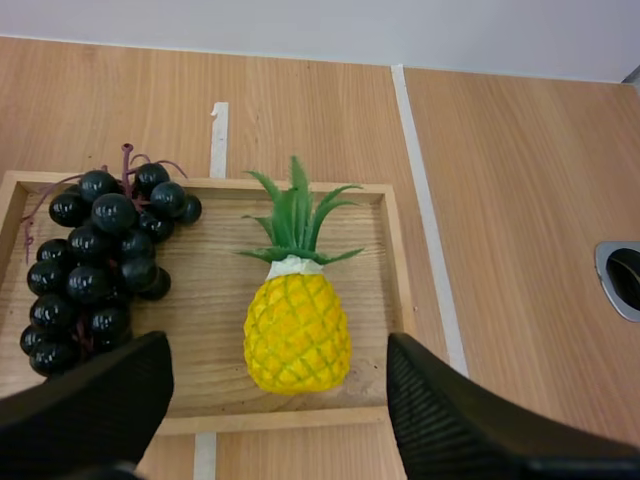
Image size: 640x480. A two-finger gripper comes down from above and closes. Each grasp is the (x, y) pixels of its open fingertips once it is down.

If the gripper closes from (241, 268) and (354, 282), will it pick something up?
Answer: Yes

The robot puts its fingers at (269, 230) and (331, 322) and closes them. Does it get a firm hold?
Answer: No

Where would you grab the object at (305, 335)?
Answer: [[238, 284], [348, 285]]

